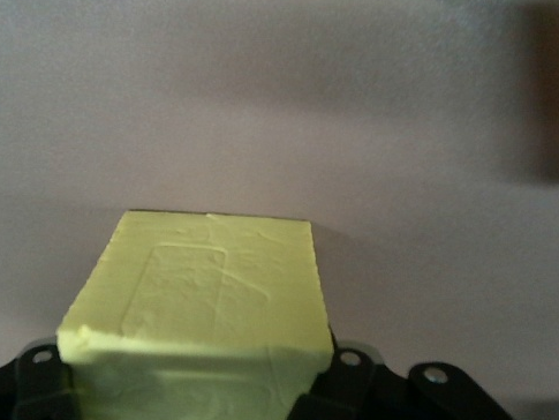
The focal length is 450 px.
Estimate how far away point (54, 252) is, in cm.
16.6
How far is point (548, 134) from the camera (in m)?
0.138
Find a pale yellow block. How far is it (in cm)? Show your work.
Pixel: (194, 327)
Endpoints: (63, 320), (326, 320)
Span in the image = 326 - 63 = 263 px
Actual span ≈ 6.5 cm
Distance from the camera = focal length * actual span / span in the image = 450 * 6.5 / 263 = 11.1 cm
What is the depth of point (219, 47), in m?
0.135
